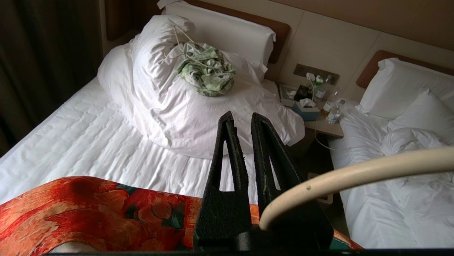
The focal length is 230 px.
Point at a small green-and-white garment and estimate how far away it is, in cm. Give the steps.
Pixel: (211, 81)
Edge pixels: (182, 46), (227, 90)
Apparent size = √((227 − 182)² + (90 − 46)²) = 63 px
True size ≈ 29.4 cm
Depth = focal length × true size ÷ apparent size = 230 × 29.4 ÷ 63 = 107.3 cm
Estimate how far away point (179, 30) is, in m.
1.128
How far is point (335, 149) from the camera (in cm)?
162.7
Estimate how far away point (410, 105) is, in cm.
163.2
